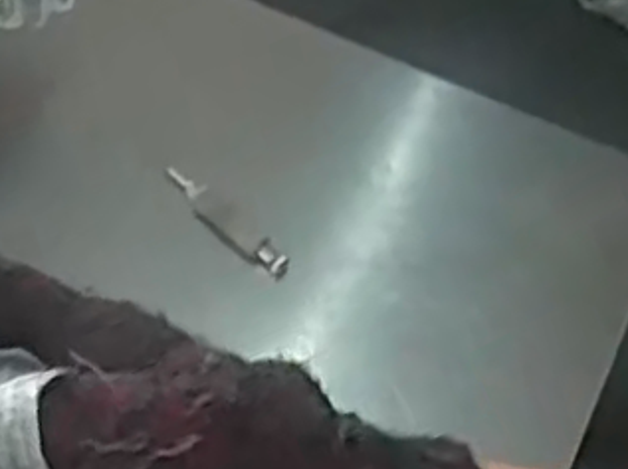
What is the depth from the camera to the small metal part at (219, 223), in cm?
60.6
